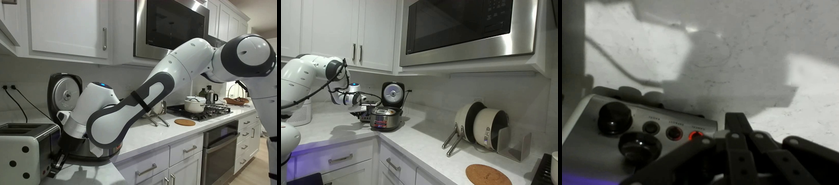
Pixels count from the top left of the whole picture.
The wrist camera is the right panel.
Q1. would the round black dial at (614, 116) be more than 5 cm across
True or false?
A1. False

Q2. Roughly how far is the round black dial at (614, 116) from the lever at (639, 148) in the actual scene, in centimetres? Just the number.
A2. 5

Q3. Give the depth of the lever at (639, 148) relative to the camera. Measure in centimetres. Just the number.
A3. 16

